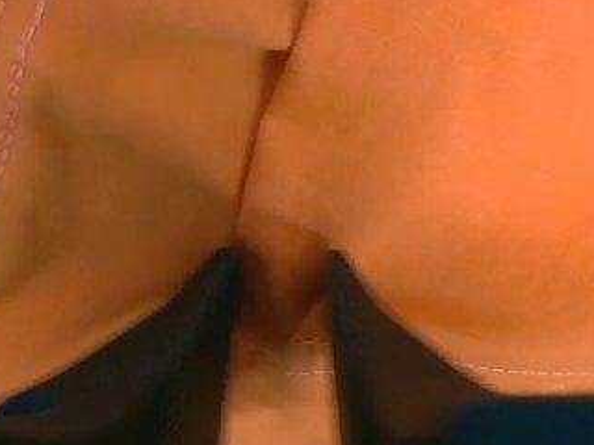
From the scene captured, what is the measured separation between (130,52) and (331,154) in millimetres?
42

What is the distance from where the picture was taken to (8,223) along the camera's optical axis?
0.14m

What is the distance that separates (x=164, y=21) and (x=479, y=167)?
0.221 ft

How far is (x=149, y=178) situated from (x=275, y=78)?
0.103 feet

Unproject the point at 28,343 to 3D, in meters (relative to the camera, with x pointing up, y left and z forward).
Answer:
(-0.025, 0.055, 0.151)

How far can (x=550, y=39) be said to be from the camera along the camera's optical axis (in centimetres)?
13.9

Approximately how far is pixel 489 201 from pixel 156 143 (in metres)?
0.07

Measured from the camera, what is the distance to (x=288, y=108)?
13.8 cm

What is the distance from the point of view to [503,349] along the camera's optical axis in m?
0.17

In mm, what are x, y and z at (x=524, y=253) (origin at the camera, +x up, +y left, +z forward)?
(-6, -49, 156)

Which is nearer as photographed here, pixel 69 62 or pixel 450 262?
pixel 69 62

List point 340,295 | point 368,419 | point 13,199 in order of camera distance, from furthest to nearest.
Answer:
point 13,199
point 340,295
point 368,419

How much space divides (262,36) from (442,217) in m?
0.05

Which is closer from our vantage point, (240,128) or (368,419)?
(368,419)

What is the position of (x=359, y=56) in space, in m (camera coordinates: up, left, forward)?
(0.031, -0.011, 0.132)

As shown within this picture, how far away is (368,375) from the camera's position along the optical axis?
0.09 m

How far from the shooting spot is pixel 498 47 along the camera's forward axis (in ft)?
0.45

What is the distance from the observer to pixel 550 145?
0.15 m

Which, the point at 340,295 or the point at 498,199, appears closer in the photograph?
the point at 340,295

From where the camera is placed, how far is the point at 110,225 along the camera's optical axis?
0.476 feet

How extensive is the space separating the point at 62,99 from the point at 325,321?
0.232 ft

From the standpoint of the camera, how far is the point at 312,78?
13.5 cm

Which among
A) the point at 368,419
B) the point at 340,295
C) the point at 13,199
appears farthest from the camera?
the point at 13,199
